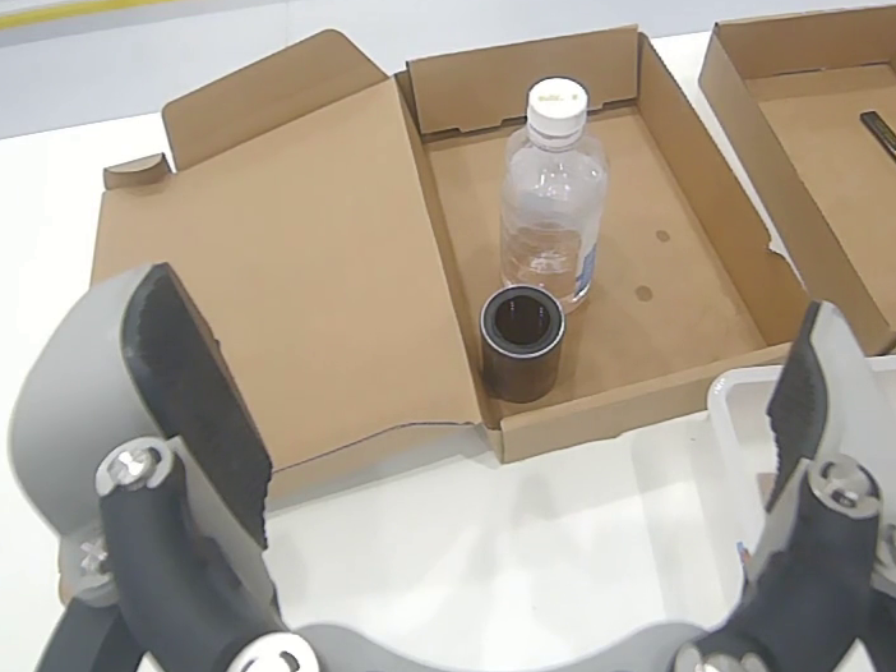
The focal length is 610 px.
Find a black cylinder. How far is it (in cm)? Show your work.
Position in the image: (522, 340)
Edges: (483, 344), (563, 344)
Apparent span = 563 - 483 = 80 px
Actual span ≈ 4.7 cm
Depth = focal length · actual span / apparent span = 610 · 4.7 / 80 = 35.8 cm
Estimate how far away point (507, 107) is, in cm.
54.3
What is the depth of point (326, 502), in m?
0.38
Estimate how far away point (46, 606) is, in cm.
34.6
